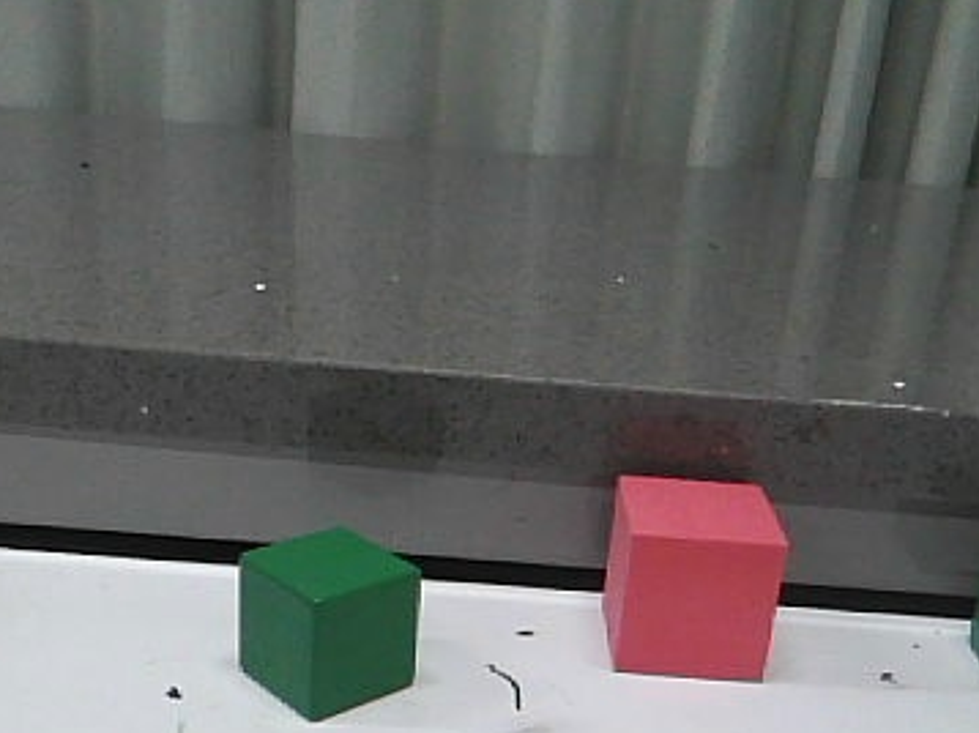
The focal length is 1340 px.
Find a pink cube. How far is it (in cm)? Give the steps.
Position in the image: (701, 548)
Opposite edges: (688, 673), (702, 482)
Size in pixels = sqrt((702 - 688)^2 + (673 - 482)^2) = 192 px
Physical size ≈ 7.8 cm
Depth = focal length * physical size / size in pixels = 1340 * 7.8 / 192 = 54.4 cm
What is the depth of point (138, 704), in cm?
48.2
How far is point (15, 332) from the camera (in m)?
0.557
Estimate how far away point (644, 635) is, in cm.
52.0
